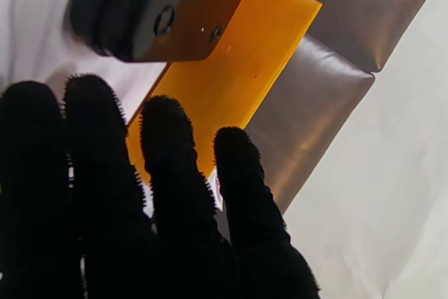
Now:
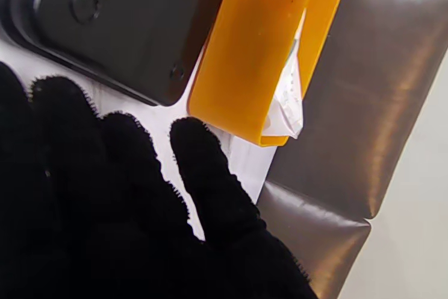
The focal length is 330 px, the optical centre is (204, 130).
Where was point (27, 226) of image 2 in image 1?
on the gripper
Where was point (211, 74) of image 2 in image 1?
hidden
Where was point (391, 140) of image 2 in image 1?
[283, 191]
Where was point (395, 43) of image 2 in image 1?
[305, 105]
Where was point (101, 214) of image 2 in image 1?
on the gripper
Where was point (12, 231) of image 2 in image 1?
on the gripper
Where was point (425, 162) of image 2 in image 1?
[305, 217]
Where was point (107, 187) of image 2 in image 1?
on the gripper
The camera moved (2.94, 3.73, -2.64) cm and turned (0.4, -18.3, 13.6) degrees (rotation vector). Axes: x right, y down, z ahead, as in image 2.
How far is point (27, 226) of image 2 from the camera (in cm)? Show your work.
In image 1: it moves with the camera, so can't triangulate
Estimated depth: about 7.8 cm
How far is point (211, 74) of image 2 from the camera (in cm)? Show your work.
In image 1: hidden, so can't triangulate
Estimated depth: about 23.6 cm
